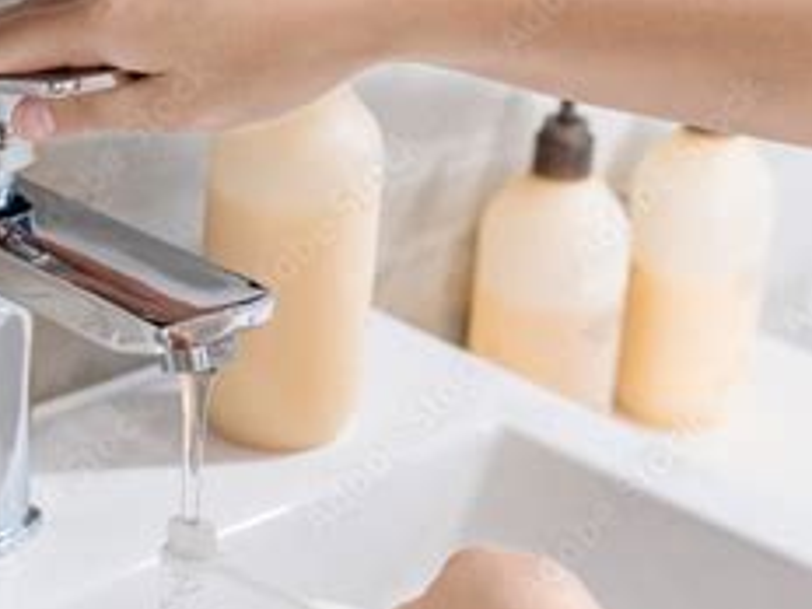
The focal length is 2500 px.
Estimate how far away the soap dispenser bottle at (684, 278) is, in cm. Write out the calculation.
Edges: (705, 131), (688, 431)
Physical size ≈ 15.8 cm
Size in pixels = √((705 - 688)² + (431 - 131)²) = 300 px
Depth = focal length · physical size / size in pixels = 2500 · 15.8 / 300 = 131.7 cm
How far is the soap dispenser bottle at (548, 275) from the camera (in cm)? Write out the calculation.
Edges: (570, 101), (537, 383)
Physical size ≈ 14.7 cm
Size in pixels = √((570 - 537)² + (383 - 101)²) = 284 px
Depth = focal length · physical size / size in pixels = 2500 · 14.7 / 284 = 129.4 cm
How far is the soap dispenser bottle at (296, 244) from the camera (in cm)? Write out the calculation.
Edges: (294, 109), (292, 453)
Physical size ≈ 15.3 cm
Size in pixels = √((294 - 292)² + (453 - 109)²) = 344 px
Depth = focal length · physical size / size in pixels = 2500 · 15.3 / 344 = 111.2 cm
